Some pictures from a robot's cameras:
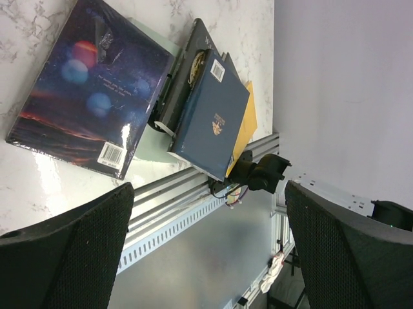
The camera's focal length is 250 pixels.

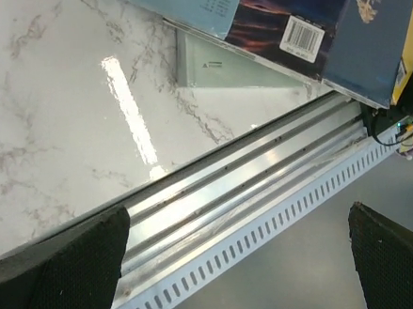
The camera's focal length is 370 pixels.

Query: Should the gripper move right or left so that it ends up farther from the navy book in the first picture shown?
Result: Right
